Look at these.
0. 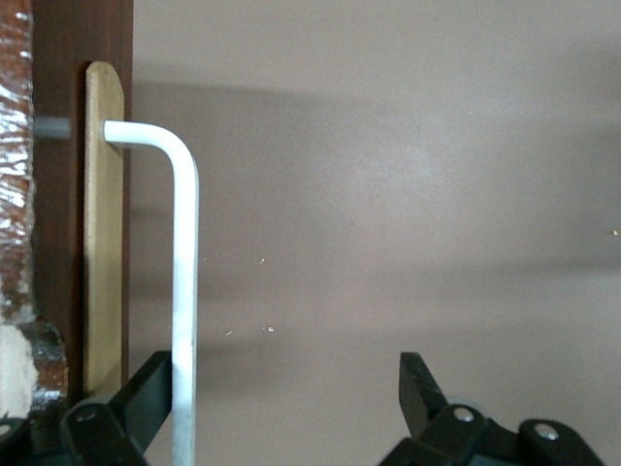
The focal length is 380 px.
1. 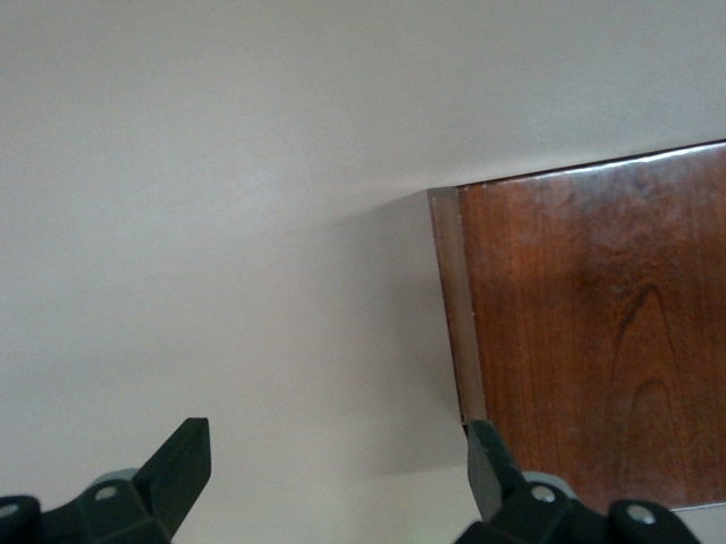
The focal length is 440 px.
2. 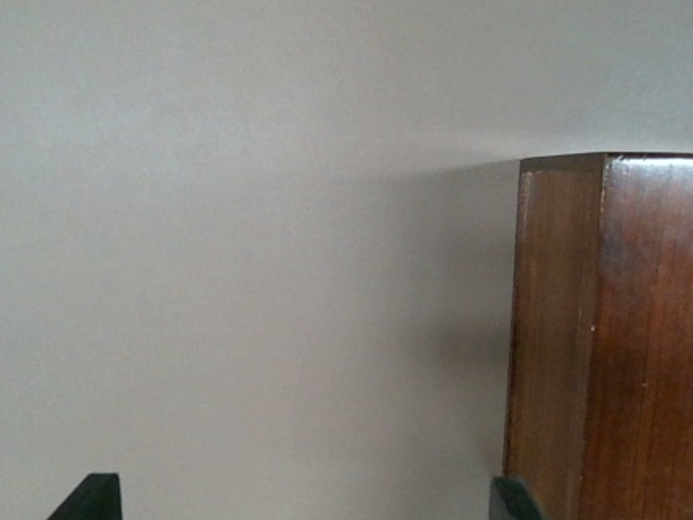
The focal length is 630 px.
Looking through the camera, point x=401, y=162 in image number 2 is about 61.3 cm away.
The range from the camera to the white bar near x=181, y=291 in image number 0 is 13.1 cm.
